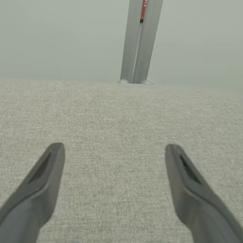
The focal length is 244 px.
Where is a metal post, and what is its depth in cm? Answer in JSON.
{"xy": [142, 26], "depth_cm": 59.8}
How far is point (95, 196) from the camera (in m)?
0.17
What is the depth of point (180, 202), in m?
0.08
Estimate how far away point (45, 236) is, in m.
0.14
